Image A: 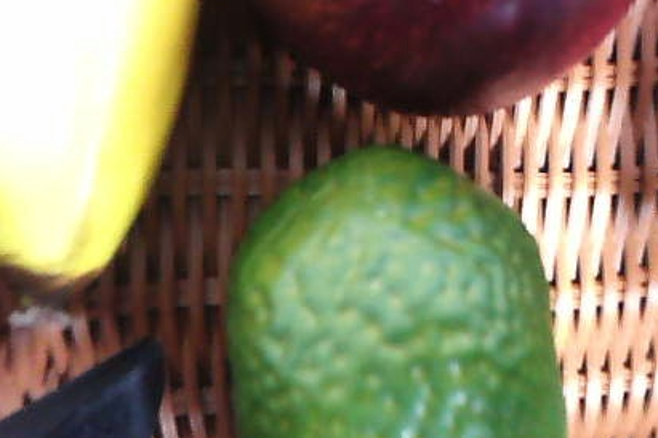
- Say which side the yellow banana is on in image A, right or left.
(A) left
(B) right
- (A)
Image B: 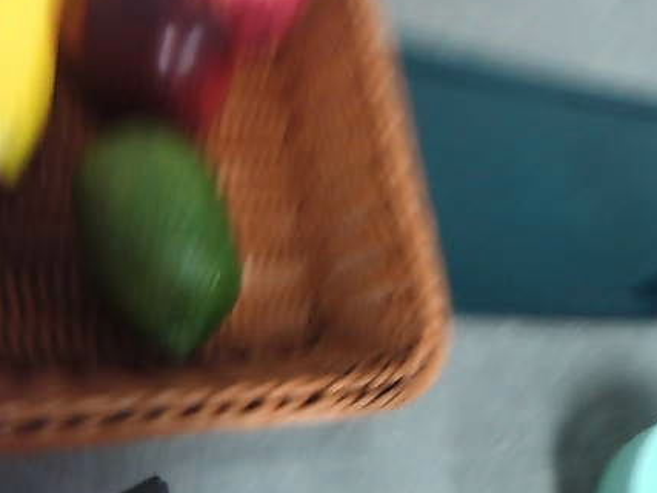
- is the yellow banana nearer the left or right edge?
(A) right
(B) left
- (B)
